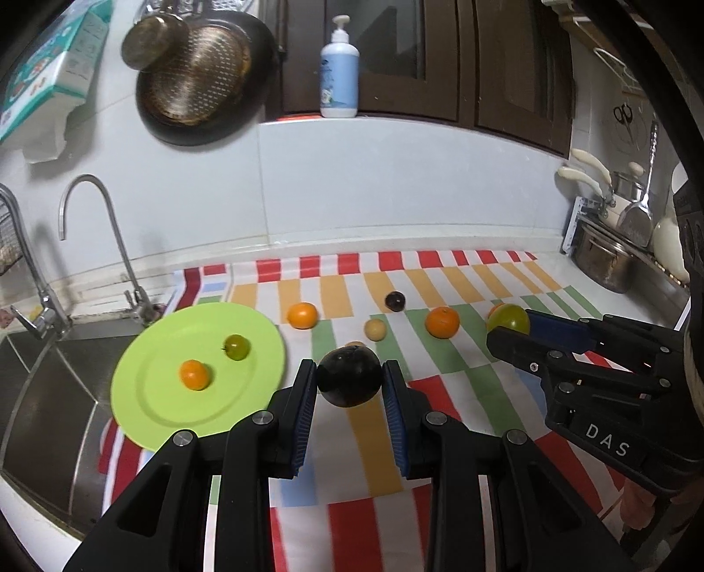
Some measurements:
The distance from the camera to the spot at pixel 192,265 exceeds that to the spot at pixel 323,328 by 7 centimetres.
Of the pair the spot at pixel 474,219 and the spot at pixel 340,309, the one farther out is the spot at pixel 474,219.
From where the picture was taken, the spot at pixel 277,376 is about 25 centimetres away.
The spot at pixel 308,222 sits 43 centimetres from the camera.
The estimated depth of the spot at pixel 257,230 from the camera is 42 centimetres.
The actual distance between the spot at pixel 277,376 and the spot at pixel 257,230 is close to 27 centimetres.
